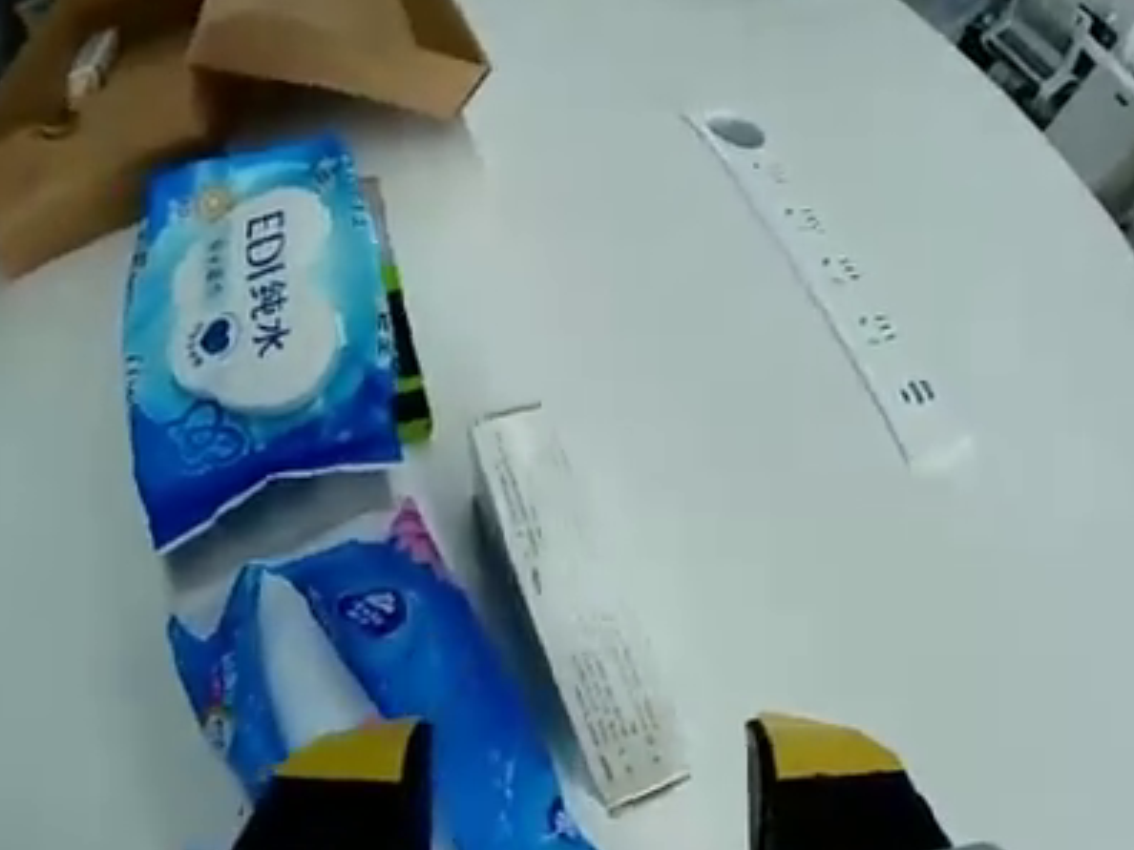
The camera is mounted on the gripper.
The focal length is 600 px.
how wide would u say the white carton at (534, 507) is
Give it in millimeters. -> The true width of the white carton at (534, 507) is 23 mm.
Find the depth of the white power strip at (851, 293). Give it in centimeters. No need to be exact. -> The camera is separated from the white power strip at (851, 293) by 31 cm.
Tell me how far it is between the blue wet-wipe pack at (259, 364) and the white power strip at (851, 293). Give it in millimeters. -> The straight-line distance between the blue wet-wipe pack at (259, 364) and the white power strip at (851, 293) is 302 mm.
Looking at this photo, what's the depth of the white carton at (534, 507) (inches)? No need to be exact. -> The distance between the lens and the white carton at (534, 507) is 6 in.
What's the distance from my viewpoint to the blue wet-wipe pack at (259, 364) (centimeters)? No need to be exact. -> The blue wet-wipe pack at (259, 364) is at a depth of 19 cm.
